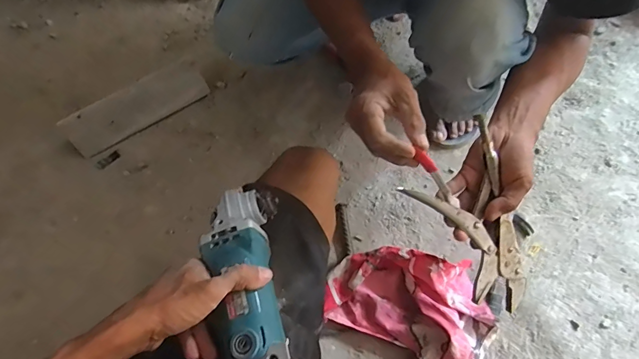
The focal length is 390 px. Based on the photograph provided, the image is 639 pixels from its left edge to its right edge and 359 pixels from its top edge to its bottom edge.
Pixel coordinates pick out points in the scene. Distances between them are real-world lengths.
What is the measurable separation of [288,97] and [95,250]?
530 mm

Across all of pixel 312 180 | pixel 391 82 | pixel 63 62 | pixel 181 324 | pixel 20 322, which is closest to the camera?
pixel 181 324

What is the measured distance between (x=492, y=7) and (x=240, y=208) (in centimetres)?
36.6

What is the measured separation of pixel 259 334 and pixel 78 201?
2.156 ft

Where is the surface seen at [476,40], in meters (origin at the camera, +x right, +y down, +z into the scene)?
(0.182, -0.161, 0.451)

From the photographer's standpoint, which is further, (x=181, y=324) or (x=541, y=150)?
(x=541, y=150)

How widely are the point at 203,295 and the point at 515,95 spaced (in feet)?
1.462

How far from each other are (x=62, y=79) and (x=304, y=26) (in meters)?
0.676

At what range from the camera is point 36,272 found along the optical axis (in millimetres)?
763

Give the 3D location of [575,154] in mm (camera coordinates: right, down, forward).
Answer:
(540, -52, 820)

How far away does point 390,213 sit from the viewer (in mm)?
781

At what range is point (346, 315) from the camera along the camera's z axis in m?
0.686

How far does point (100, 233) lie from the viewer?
79.1 centimetres

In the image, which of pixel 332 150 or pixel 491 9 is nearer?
pixel 491 9

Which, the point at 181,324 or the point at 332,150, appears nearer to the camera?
the point at 181,324

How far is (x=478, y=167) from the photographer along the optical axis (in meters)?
0.461

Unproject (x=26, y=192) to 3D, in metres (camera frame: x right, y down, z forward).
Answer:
(-0.641, 0.028, 0.852)

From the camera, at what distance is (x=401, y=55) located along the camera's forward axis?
0.961 meters

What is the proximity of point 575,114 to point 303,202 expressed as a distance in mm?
694

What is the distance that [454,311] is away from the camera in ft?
2.136

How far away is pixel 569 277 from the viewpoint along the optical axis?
2.308ft

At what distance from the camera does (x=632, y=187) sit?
0.782 m

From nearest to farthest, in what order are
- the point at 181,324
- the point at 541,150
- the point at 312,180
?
the point at 181,324
the point at 312,180
the point at 541,150
